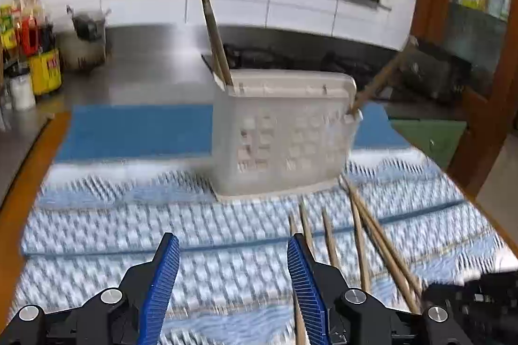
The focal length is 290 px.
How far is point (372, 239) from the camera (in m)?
0.32
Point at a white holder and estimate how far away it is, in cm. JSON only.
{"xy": [282, 140], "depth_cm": 32.0}
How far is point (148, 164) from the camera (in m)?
0.40
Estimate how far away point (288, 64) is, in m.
0.89
